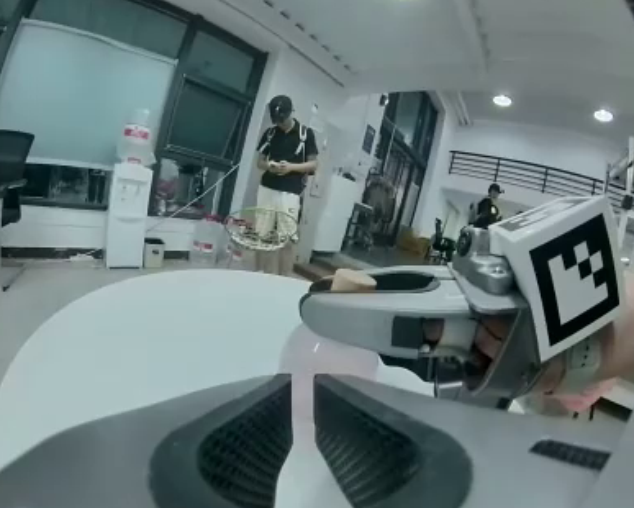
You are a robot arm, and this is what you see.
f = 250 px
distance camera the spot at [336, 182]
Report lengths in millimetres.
2988mm.
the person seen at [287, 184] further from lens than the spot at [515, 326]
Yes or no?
Yes.
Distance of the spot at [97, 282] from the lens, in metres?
1.339m.
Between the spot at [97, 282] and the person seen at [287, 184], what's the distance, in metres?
1.585m.
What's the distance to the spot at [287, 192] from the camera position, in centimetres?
192.3cm.
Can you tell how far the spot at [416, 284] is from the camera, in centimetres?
17.4cm.
